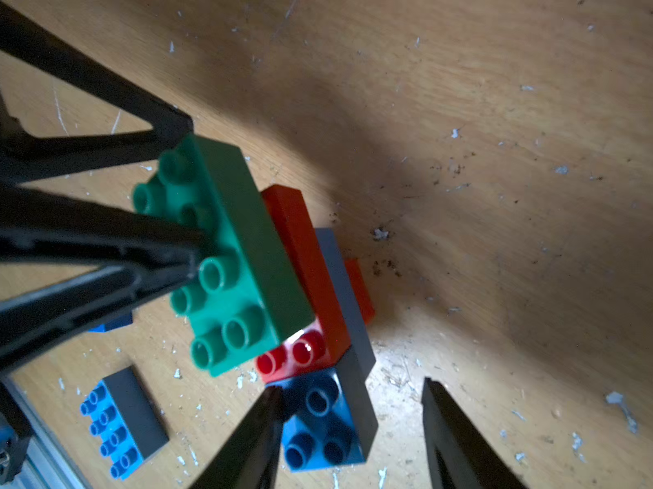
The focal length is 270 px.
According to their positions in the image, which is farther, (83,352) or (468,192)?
(83,352)

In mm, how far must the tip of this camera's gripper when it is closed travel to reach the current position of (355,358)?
13

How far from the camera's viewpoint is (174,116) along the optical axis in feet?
0.439

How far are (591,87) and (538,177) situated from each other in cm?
3.7

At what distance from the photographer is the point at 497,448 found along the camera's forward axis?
0.123 metres

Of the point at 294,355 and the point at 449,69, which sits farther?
the point at 449,69

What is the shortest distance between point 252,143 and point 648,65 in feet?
0.606

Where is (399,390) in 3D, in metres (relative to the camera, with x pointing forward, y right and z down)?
(0.141, 0.039, 0.071)

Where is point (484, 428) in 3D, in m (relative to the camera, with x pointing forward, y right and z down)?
(0.125, 0.075, 0.081)

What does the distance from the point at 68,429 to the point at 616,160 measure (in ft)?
1.434

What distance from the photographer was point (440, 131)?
4.98 inches

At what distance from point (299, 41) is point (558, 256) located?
0.165 meters

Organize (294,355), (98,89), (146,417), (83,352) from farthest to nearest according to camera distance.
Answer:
(83,352) → (146,417) → (98,89) → (294,355)

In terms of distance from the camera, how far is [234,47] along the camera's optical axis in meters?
0.174

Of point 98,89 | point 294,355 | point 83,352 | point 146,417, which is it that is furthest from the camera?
point 83,352

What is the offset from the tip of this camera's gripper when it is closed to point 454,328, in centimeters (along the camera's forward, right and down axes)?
(3.3, 5.4, -1.2)

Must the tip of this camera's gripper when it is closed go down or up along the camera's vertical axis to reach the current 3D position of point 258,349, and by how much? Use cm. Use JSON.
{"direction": "up", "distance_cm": 2.2}

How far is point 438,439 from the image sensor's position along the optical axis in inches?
3.03

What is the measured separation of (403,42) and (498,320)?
5.22 inches

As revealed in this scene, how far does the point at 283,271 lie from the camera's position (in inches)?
3.45

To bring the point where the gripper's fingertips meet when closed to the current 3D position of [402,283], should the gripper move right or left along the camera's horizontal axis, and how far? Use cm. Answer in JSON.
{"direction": "right", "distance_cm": 3.2}

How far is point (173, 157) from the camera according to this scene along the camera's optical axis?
0.083 metres

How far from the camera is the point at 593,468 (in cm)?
10.8

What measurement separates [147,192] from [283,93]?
0.103 meters

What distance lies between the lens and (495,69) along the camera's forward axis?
11.6 centimetres

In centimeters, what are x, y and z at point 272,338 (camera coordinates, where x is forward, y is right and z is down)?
(7.8, -1.4, 2.4)

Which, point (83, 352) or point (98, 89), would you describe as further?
point (83, 352)
